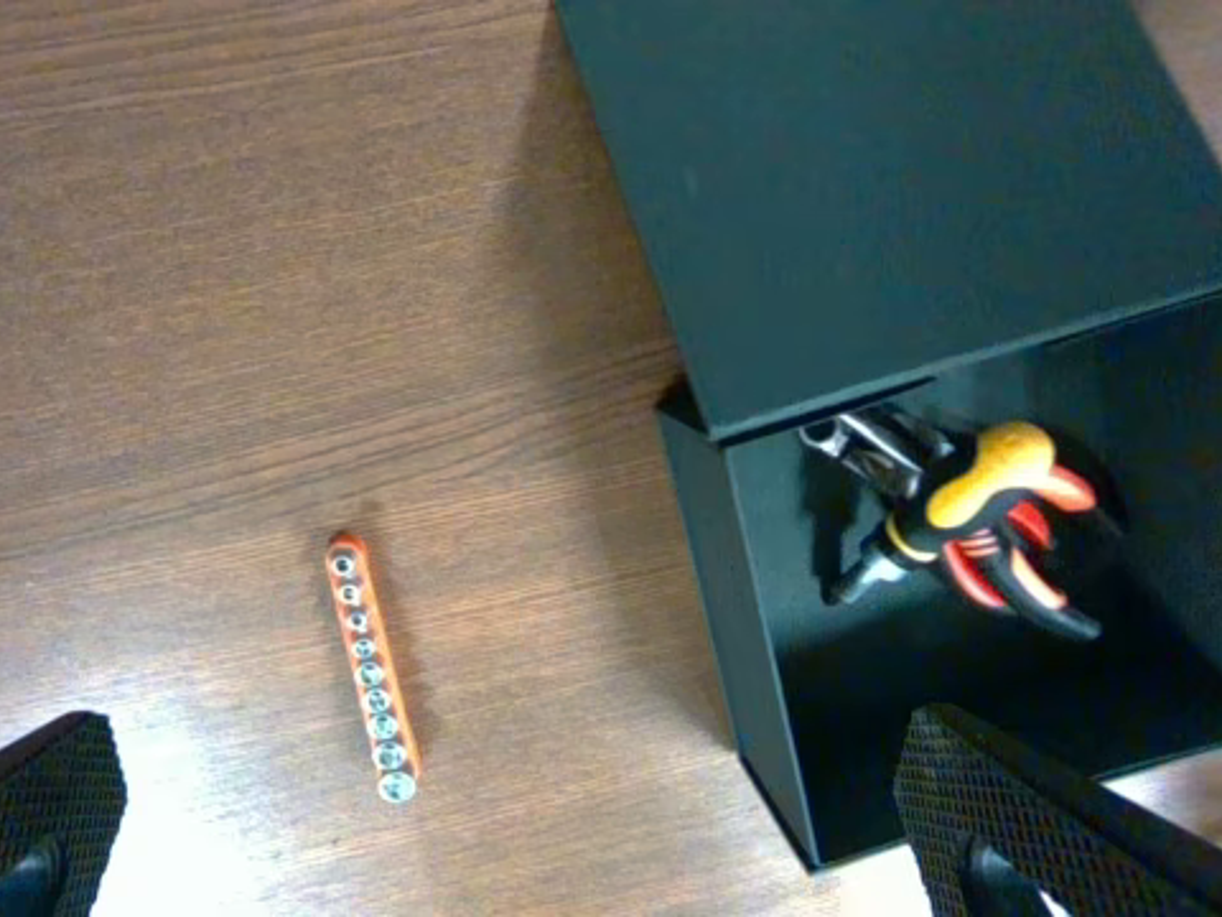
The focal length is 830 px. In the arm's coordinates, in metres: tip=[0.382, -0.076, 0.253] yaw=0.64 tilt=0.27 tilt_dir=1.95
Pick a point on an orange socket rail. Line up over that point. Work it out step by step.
Orange socket rail: pixel (357, 607)
Going straight down, the gripper lands at: (472, 417)
Offset right in the picture ~ -0.049 m
Offset up in the picture ~ -0.081 m
Picture right, in the arm's axes = (cos(yaw), sin(yaw)) = (cos(0.64), sin(0.64)) = (0.802, 0.597)
Picture up, in the arm's axes = (-sin(yaw), cos(yaw)) = (-0.597, 0.802)
Move = offset right * picture right + offset up * picture up = -0.049 * (0.802, 0.597) + (-0.081) * (-0.597, 0.802) = (0.009, -0.094) m
Target = tip + move = (0.382, -0.076) + (0.009, -0.094) = (0.391, -0.170) m
Length of the move = sqrt(0.009**2 + (-0.094)**2) = 0.094 m
Lined up before moving (within 0.02 m)? 0.094 >= 0.02, so no
